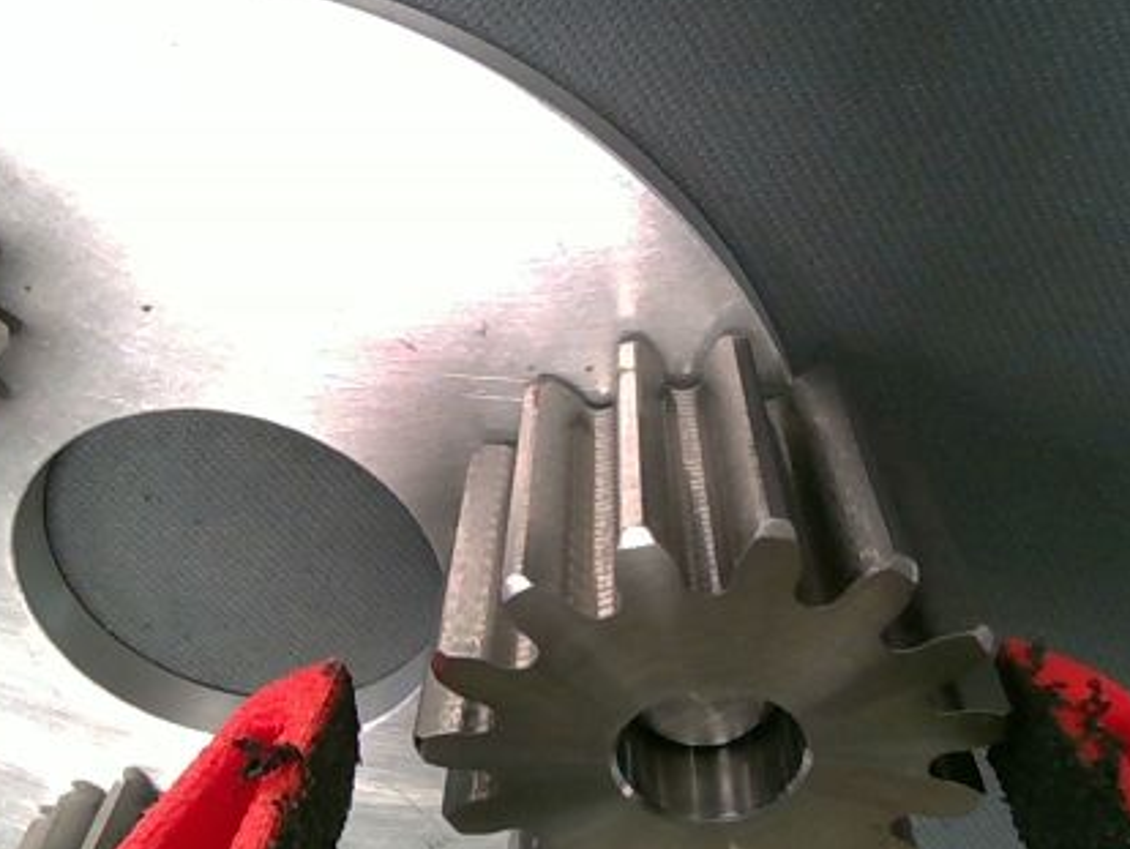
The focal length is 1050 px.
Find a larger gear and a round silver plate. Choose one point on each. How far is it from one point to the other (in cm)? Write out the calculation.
Larger gear: at (672, 692), depth ≈ 8.1 cm
Round silver plate: at (260, 192), depth ≈ 9.8 cm
Difference across the image ≈ 5.6 cm
Depth difference = 9.8 - 8.1 = 1.7 cm
Distance = √(difference across the image² + depth difference²) = √(5.6² + 1.7²) = 5.9 cm
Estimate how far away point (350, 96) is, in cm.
9.4
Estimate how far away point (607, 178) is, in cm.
9.8
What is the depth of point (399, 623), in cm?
13.5
